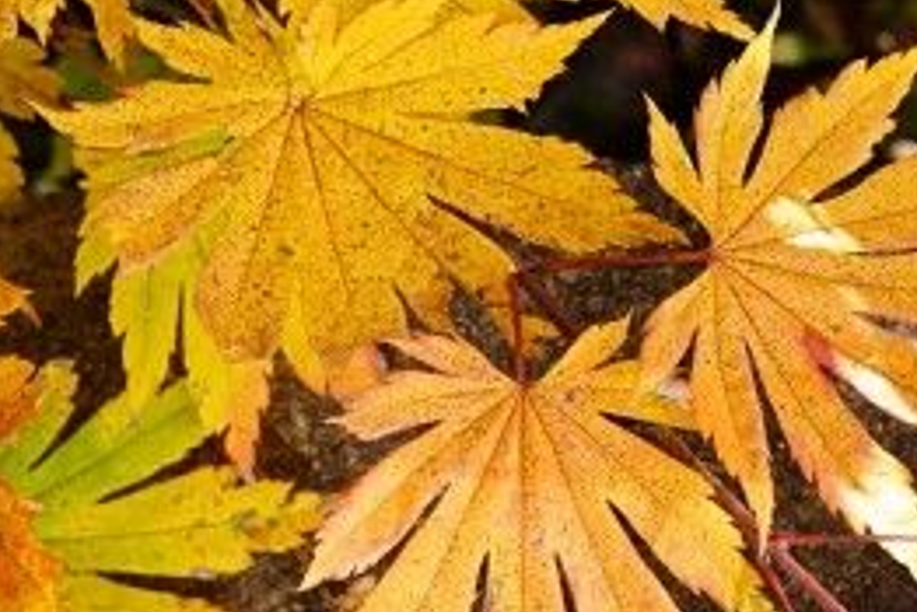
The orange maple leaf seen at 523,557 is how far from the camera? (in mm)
545 millimetres
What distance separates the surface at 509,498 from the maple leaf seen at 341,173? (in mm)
57 millimetres
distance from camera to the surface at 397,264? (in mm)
529 millimetres
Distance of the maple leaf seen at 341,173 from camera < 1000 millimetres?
yes
